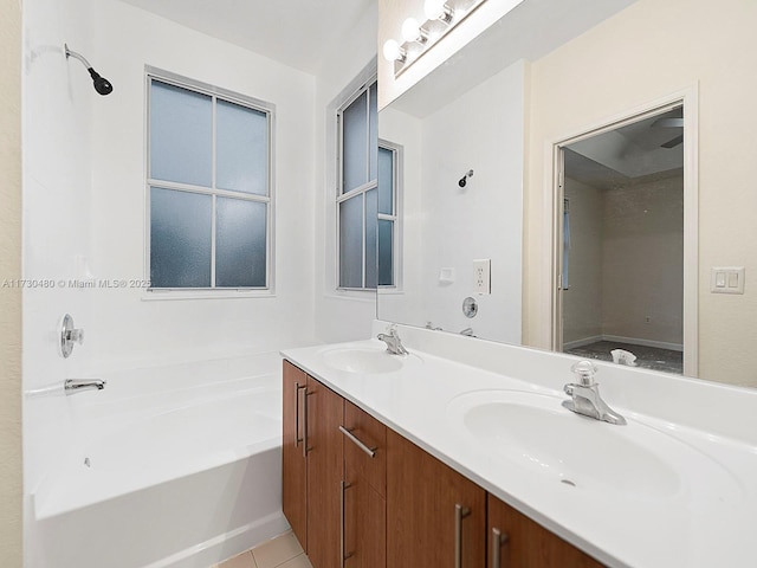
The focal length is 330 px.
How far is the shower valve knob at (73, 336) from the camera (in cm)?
146.2
